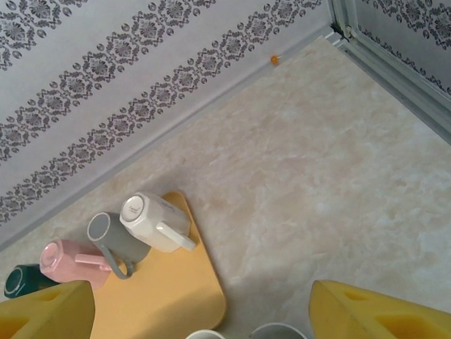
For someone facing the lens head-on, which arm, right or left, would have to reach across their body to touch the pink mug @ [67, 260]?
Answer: left
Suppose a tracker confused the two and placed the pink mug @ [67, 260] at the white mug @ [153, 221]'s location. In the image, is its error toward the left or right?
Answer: right
